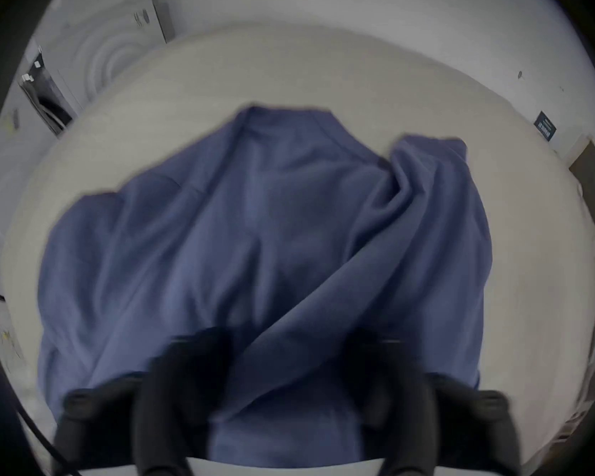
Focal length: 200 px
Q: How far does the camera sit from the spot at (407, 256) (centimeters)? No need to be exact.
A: 15 cm.
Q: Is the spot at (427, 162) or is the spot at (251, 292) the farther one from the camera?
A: The spot at (427, 162).
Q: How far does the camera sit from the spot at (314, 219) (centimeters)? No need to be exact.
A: 15 cm.
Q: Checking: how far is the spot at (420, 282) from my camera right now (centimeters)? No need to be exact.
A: 14 cm.
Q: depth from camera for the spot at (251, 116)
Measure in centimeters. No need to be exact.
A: 19 cm.
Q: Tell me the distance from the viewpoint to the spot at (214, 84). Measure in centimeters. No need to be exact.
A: 19 cm.
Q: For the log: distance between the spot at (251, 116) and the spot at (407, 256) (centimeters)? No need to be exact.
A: 20 cm.
